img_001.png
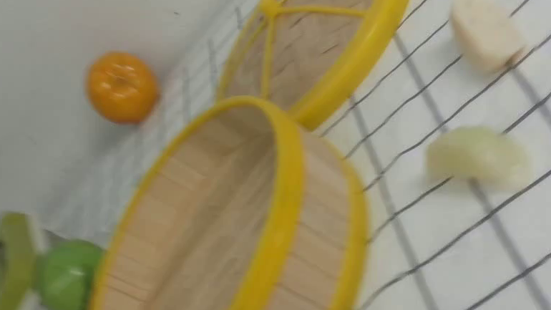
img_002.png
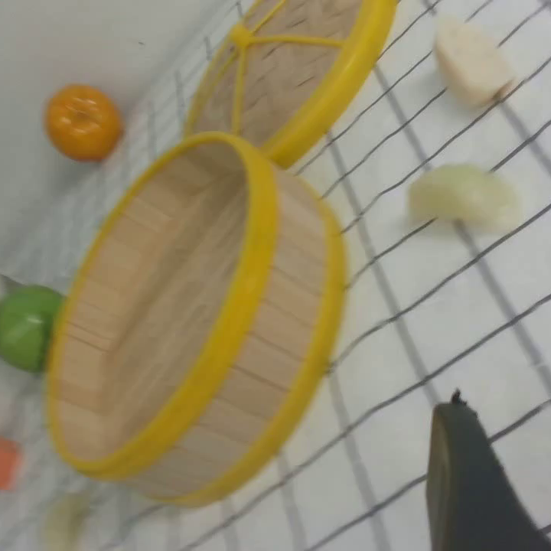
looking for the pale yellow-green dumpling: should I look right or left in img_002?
right
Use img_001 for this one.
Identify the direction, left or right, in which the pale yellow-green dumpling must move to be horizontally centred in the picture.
left
